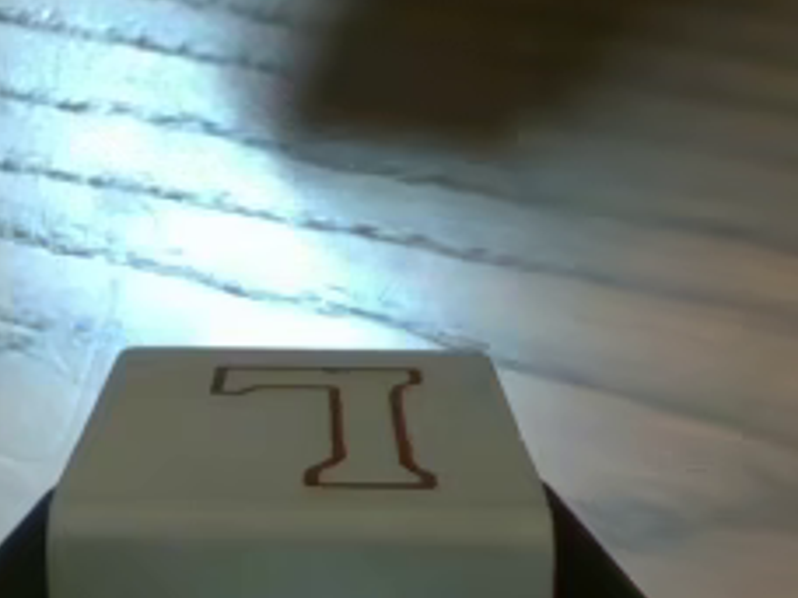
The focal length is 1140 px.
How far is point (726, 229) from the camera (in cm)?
12.3
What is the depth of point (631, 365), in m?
0.13
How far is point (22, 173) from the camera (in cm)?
13.0
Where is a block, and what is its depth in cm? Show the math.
Pixel: (299, 536)
Edges: (50, 577), (551, 577)
Size in pixels = 551 - 50 = 501 px
True size ≈ 3.3 cm
Distance from the camera = focal length · true size / size in pixels = 1140 · 3.3 / 501 = 7.5 cm
